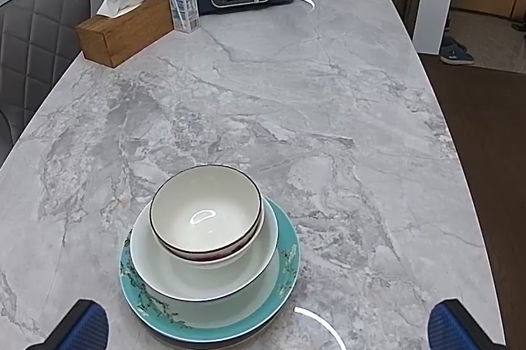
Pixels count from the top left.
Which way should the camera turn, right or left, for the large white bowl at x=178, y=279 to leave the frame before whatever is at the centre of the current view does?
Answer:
Right
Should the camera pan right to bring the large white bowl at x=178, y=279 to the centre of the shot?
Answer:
No
